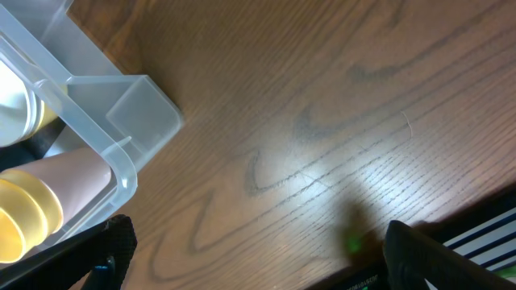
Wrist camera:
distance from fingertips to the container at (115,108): 27cm
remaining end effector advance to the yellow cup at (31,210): 10cm
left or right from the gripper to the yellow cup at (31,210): left
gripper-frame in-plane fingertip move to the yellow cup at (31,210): left: 18cm / down: 7cm
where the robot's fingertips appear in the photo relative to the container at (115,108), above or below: below
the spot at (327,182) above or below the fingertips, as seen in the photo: above
